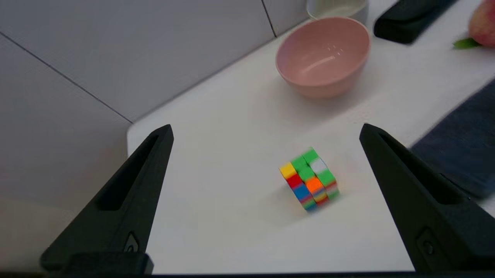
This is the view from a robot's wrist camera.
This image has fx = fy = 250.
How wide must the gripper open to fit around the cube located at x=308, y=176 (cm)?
5.4 centimeters
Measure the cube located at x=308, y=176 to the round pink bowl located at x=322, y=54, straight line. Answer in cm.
24.9 centimeters
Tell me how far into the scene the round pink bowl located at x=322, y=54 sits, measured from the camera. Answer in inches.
17.8 inches
